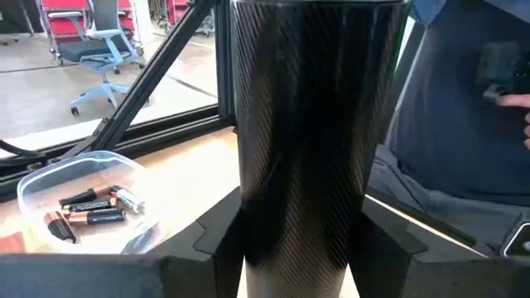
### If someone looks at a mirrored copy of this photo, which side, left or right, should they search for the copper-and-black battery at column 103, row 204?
Right

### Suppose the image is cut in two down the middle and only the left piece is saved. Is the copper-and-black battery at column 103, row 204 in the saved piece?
Yes

